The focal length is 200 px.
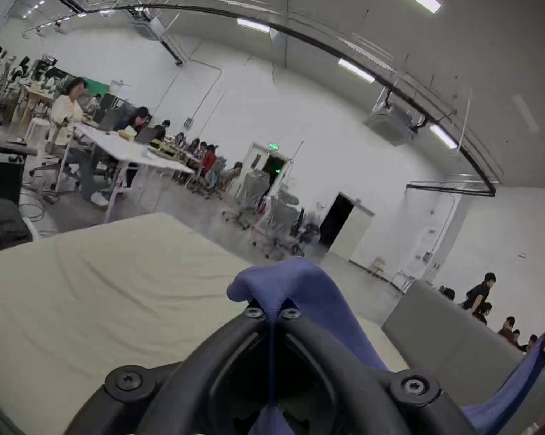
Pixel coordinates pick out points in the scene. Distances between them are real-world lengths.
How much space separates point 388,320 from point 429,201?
8.110 meters

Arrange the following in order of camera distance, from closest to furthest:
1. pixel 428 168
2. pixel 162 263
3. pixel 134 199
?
pixel 162 263 < pixel 134 199 < pixel 428 168

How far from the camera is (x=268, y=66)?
643.8cm

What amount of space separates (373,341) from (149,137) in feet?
9.789

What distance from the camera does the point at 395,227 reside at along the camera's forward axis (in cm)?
719.2

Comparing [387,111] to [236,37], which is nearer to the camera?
[387,111]

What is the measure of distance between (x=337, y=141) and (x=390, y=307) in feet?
18.518

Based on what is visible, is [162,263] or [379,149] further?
[379,149]

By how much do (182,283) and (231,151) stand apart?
678.3 centimetres

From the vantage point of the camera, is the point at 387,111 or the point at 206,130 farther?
the point at 206,130

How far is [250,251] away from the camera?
10.385ft

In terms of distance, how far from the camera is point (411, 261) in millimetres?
6966

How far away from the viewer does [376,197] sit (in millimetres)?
7067

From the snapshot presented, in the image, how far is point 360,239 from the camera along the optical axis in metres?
7.314

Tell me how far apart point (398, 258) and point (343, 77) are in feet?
23.684

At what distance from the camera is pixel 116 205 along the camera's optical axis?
1.959 metres

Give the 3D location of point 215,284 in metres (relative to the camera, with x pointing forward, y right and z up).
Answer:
(0.959, -0.284, -0.332)

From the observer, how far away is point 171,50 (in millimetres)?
5328

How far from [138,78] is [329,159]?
9.070 meters

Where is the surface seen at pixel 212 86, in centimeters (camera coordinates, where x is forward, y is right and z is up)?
(658.4, -233.3, 502.2)

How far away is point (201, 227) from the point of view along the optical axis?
3.006 metres

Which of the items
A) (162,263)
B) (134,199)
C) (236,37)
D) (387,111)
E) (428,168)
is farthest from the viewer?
(428,168)

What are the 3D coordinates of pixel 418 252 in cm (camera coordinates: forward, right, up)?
(681.9, 584.2, -146.3)
